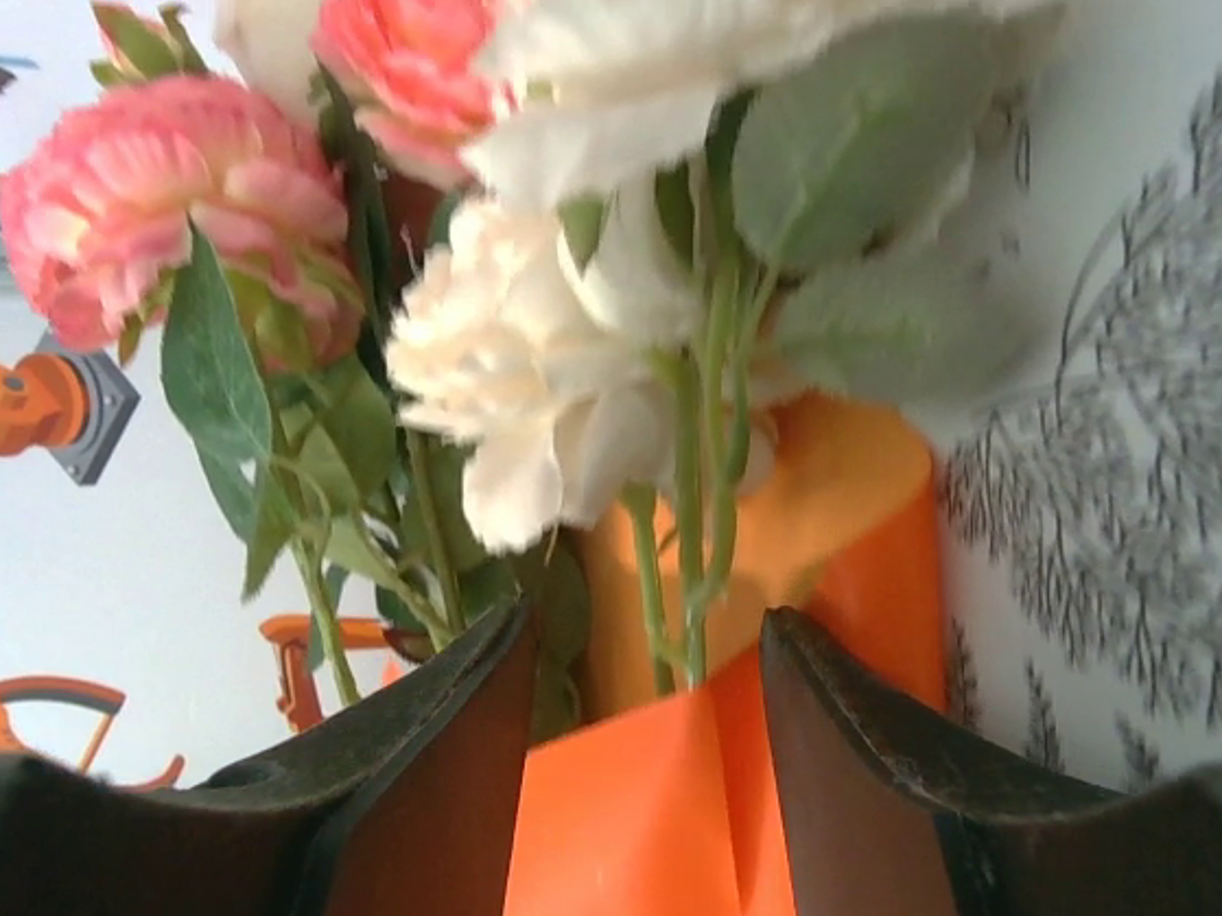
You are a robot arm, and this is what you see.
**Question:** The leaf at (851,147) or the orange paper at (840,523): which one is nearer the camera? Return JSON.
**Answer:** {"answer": "leaf"}

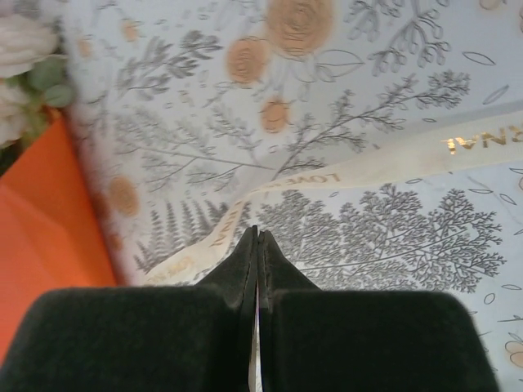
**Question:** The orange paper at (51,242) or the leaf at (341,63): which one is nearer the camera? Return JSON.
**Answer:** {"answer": "leaf"}

